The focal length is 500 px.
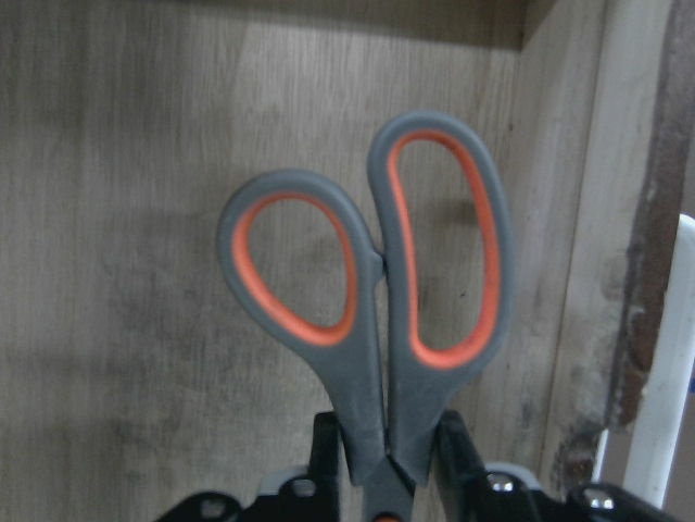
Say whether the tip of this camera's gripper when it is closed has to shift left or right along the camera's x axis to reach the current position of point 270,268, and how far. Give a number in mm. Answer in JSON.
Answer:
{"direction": "left", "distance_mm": 41}

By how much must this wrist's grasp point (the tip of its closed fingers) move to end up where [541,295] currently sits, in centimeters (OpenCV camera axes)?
(5.2, -4.7, 0.8)

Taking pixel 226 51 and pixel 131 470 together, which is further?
pixel 131 470

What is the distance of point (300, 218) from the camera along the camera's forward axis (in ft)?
0.601

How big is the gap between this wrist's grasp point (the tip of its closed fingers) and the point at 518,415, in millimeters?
51

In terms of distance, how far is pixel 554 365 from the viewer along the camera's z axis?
160mm

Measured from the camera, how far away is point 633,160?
0.131 m

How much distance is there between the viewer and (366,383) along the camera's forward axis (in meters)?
0.134

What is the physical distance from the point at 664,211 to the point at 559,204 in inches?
1.51

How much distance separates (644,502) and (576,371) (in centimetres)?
4.9

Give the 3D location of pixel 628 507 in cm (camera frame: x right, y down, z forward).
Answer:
(5.6, 4.9, 10.1)

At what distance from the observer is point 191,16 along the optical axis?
171 mm

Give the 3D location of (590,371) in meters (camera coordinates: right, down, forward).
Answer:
(0.069, 0.031, 0.144)

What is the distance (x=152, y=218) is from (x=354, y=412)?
101 millimetres

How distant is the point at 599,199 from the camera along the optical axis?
143 millimetres

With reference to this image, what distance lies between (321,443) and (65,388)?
11.1cm

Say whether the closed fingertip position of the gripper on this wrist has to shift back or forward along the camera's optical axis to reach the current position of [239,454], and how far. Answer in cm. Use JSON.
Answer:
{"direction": "forward", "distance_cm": 3.7}

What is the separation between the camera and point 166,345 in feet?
0.616

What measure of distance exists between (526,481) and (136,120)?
163 mm

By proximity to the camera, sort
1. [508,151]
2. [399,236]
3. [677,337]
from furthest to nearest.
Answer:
[508,151], [677,337], [399,236]

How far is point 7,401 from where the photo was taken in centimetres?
18.7

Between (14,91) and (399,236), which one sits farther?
(14,91)

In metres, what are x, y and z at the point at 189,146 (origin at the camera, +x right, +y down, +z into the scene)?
(-0.056, -0.041, 0.177)

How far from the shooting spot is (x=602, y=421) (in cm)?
14.1

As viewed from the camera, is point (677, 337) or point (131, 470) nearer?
point (677, 337)

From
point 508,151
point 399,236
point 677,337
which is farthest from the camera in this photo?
point 508,151

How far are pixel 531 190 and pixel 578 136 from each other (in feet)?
0.083
